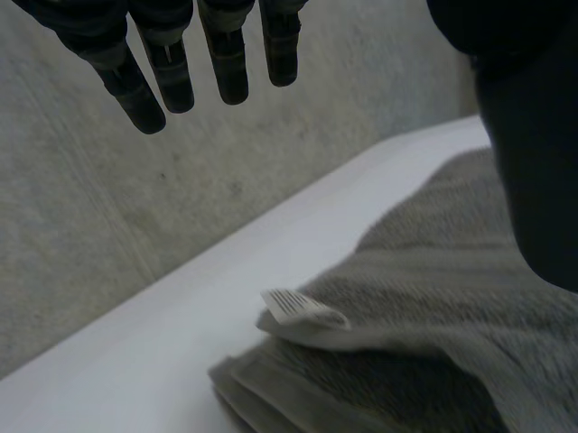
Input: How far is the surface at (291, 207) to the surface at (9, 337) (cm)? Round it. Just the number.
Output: 46
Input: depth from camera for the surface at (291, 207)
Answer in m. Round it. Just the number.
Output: 0.66
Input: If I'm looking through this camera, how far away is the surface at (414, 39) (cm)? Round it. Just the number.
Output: 101
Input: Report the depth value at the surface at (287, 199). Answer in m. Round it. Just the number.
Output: 0.74
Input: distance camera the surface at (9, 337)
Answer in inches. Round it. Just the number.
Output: 19
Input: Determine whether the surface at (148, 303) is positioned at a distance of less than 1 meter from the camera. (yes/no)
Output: yes
